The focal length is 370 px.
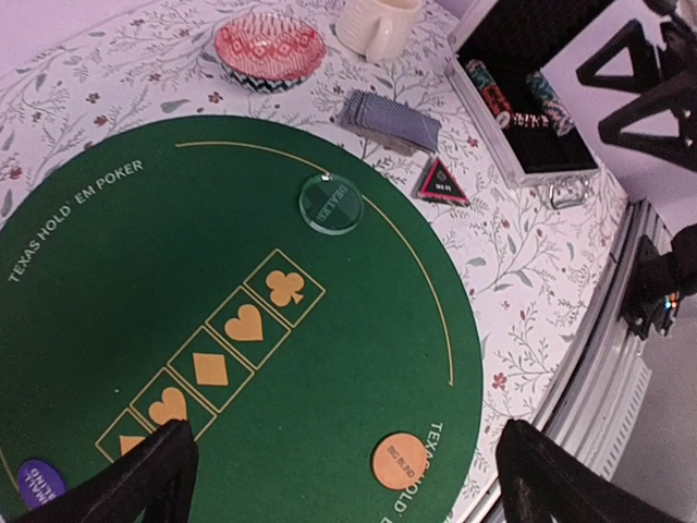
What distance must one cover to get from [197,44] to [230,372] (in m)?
0.38

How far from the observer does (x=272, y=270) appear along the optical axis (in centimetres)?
30.6

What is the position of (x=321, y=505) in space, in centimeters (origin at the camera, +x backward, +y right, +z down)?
(-24.6, -1.8, 19.4)

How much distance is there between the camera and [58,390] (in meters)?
0.22

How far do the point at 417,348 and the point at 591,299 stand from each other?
0.28 metres

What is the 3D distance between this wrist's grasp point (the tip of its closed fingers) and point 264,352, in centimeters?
19.8

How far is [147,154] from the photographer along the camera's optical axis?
31.0 cm

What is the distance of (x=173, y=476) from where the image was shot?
0.08m

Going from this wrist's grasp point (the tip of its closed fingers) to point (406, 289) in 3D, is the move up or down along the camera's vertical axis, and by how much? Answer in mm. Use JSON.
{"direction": "up", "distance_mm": 22}

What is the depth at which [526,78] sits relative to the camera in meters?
0.51

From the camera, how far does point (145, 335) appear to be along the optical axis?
256 millimetres

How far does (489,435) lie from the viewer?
306 millimetres

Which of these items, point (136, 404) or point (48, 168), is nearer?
point (136, 404)

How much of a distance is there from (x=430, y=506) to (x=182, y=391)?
0.23 m

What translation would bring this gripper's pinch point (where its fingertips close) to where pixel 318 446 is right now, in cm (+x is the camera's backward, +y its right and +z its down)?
(-17.0, -2.1, 9.6)

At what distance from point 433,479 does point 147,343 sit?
263 mm

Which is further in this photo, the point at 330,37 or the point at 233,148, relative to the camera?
the point at 330,37

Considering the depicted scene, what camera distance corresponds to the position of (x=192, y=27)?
388mm

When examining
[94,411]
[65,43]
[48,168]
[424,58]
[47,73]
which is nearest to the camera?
[94,411]

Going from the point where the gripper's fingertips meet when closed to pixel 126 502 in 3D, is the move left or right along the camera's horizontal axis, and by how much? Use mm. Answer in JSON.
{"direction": "left", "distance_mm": 46}

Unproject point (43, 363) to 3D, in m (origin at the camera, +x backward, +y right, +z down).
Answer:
(-0.220, -0.242, 0.085)

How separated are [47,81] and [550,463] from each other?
528 mm

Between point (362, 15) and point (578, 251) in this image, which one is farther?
point (578, 251)

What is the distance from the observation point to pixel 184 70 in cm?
35.9

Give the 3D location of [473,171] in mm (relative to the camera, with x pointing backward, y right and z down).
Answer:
(-419, 153, -102)

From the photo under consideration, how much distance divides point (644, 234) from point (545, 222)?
0.28m

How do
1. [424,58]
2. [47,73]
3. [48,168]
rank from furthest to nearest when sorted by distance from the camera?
[424,58] → [47,73] → [48,168]
